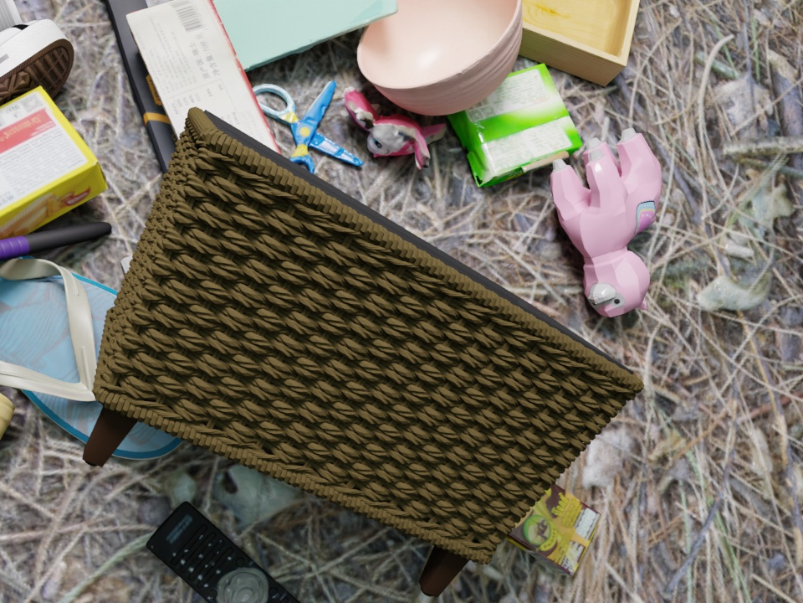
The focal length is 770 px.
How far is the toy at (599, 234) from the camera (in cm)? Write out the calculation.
Opposite edges: (592, 141), (643, 308)
Physical size: about 16.1 cm
Size in the image = sqrt((643 - 592)^2 + (308 - 141)^2) = 175 px
Distance from the camera = focal length * physical size / size in the image = 770 * 16.1 / 175 = 70.8 cm
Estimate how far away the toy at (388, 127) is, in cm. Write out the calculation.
Opposite edges: (344, 94), (443, 134)
Physical size: about 9.9 cm
Size in the image = sqrt((443 - 344)^2 + (134 - 94)^2) = 107 px
Distance from the camera = focal length * physical size / size in the image = 770 * 9.9 / 107 = 71.2 cm
